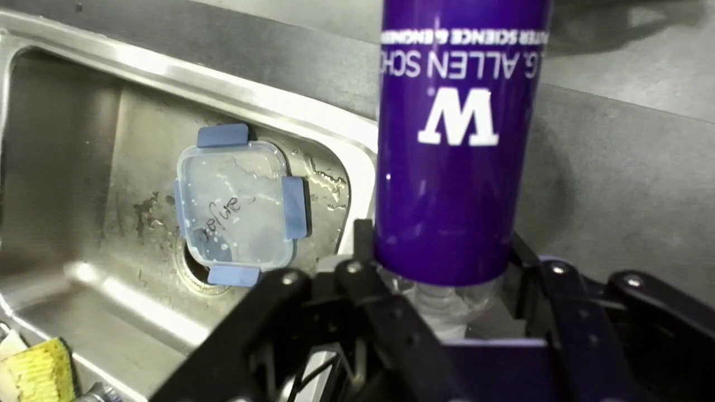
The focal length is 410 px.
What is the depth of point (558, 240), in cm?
30.1
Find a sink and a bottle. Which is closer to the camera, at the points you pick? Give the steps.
Sink: pixel (251, 95), depth ~ 37.1 cm
Bottle: pixel (455, 178), depth ~ 12.1 cm
Compare the depths: 12.1 < 37.1
Closer: bottle
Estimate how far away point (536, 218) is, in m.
0.304
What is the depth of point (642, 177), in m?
0.276
